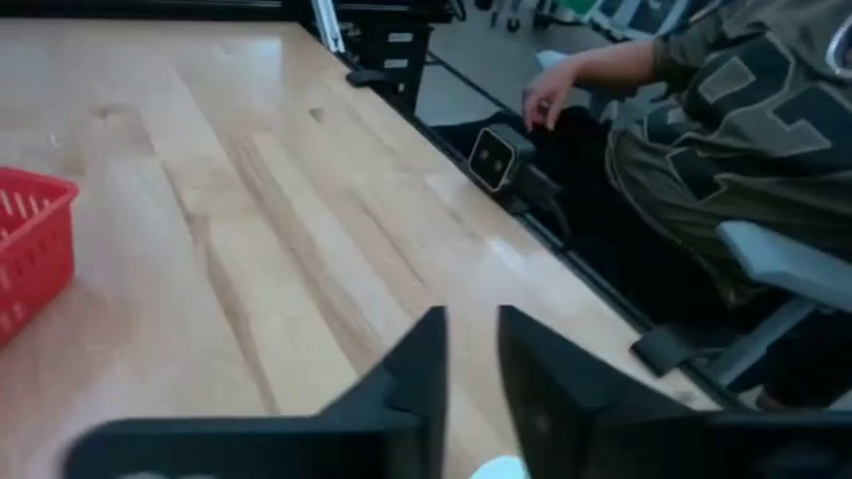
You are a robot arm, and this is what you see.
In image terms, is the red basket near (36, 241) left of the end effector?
yep

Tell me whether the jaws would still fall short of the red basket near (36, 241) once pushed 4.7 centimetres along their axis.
yep

